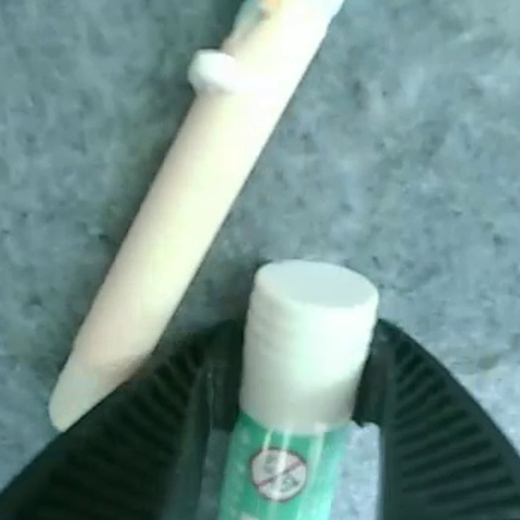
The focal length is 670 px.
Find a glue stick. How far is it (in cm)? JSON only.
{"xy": [310, 316], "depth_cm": 9.7}
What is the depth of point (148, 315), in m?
0.107
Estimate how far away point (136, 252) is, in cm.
10.4
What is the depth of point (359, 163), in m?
0.104
